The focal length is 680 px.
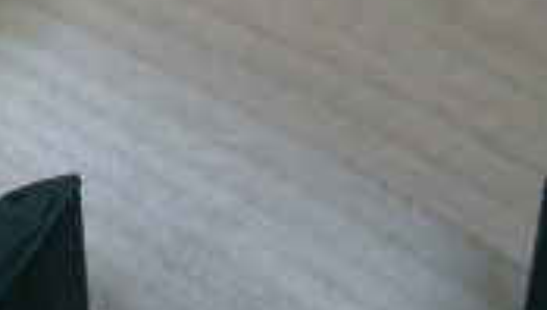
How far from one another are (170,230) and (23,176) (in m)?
0.030

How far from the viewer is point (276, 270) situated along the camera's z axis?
118mm

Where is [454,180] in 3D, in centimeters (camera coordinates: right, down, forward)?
(3.3, 0.5, 12.7)

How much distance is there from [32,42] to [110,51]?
16mm

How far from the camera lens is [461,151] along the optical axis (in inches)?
5.10

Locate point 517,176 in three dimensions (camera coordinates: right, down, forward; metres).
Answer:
(0.045, 0.004, 0.128)

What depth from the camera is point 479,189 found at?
12.6cm

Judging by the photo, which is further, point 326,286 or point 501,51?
point 501,51

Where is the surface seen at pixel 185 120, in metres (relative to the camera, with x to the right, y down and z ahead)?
(-0.017, -0.006, 0.130)

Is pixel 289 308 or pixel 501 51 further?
pixel 501 51

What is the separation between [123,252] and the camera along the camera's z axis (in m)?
0.119

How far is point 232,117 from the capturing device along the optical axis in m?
0.130

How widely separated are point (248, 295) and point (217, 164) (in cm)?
2.5

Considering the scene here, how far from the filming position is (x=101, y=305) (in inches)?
4.51

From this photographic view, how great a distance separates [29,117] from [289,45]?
5.3cm

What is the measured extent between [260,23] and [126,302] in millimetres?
62

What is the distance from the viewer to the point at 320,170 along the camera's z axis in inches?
4.99

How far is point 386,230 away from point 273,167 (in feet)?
0.077

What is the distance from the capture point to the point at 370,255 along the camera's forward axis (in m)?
0.120

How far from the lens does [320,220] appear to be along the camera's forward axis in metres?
0.123
